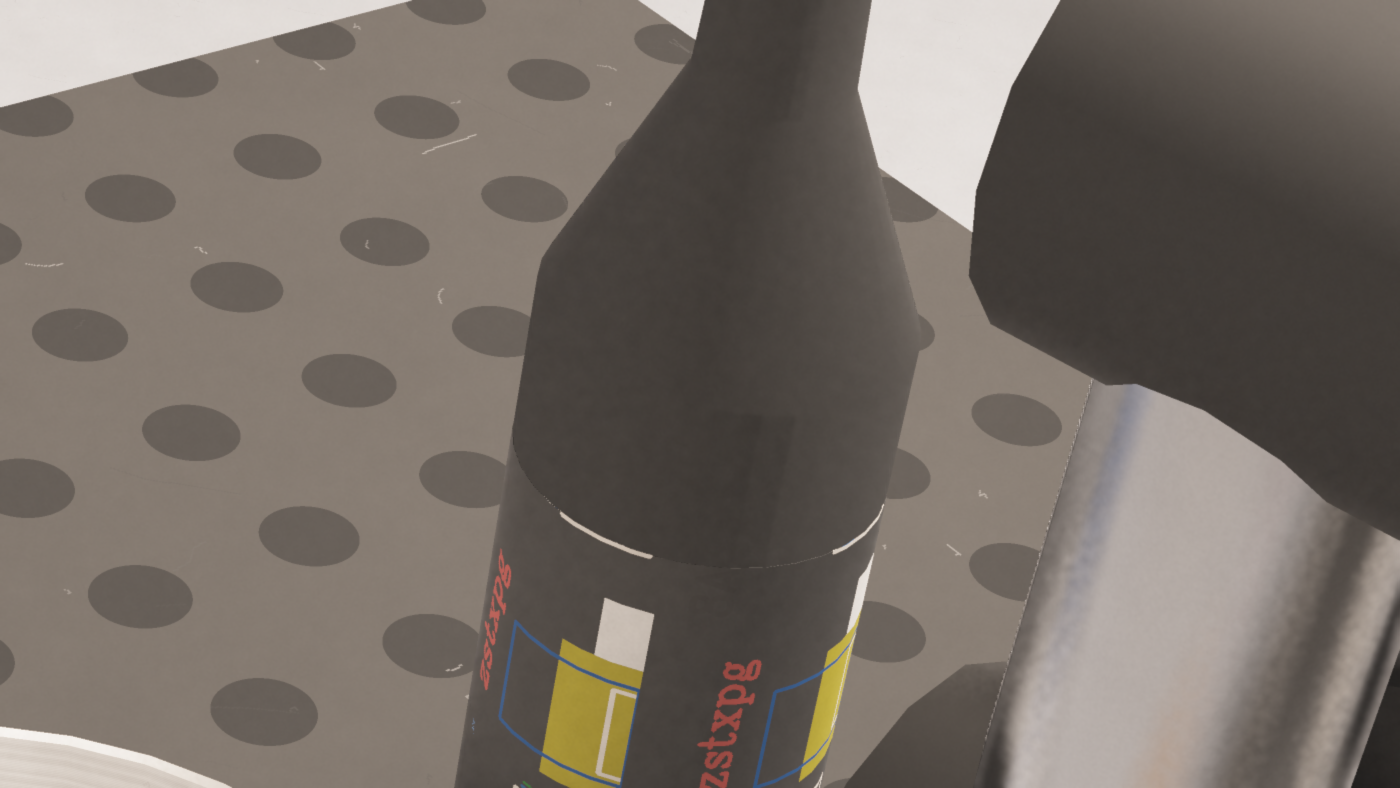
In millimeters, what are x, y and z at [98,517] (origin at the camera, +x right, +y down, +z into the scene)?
(-151, 31, 1001)

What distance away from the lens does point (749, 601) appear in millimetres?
773

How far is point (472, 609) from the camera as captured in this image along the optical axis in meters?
0.994

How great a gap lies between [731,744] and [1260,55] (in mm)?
293

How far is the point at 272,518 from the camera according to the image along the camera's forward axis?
3.320 ft

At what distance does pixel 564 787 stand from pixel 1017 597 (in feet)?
0.849

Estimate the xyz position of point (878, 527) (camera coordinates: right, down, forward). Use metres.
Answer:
(0.036, 0.027, 0.797)

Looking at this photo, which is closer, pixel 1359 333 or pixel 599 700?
pixel 1359 333

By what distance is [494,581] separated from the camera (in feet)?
2.643

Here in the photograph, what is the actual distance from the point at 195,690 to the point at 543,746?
173mm

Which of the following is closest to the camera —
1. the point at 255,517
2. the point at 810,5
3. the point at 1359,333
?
the point at 1359,333

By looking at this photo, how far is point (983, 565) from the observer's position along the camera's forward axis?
104.5 centimetres

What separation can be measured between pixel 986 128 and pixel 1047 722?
7.299 ft

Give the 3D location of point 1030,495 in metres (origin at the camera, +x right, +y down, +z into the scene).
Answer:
(0.089, 0.027, 1.076)

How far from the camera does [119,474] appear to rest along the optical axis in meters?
1.017

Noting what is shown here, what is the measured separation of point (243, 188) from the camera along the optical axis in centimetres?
114.2

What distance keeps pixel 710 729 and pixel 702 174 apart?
11.8cm

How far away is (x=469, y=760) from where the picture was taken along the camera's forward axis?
828mm

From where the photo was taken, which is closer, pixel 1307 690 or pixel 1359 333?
pixel 1359 333

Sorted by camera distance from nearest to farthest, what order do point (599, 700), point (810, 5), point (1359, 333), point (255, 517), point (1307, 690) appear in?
point (1359, 333), point (1307, 690), point (810, 5), point (599, 700), point (255, 517)

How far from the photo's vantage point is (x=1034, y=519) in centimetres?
106.6

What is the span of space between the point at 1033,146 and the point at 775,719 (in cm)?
27.2
